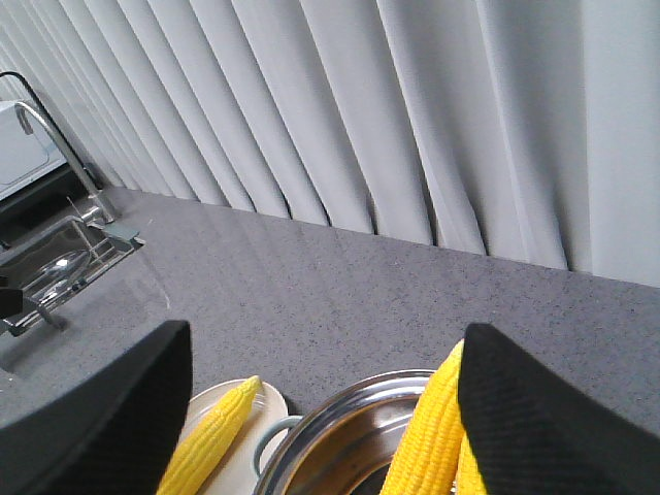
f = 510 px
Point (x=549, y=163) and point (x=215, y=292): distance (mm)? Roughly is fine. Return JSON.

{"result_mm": 620}

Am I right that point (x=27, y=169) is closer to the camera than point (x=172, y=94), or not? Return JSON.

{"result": false}

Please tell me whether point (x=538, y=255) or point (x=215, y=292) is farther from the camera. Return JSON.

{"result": "point (x=215, y=292)"}

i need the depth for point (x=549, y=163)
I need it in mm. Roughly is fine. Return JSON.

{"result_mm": 610}

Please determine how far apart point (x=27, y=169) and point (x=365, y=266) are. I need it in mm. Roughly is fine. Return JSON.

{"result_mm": 1262}

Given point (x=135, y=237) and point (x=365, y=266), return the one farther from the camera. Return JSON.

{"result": "point (x=135, y=237)"}

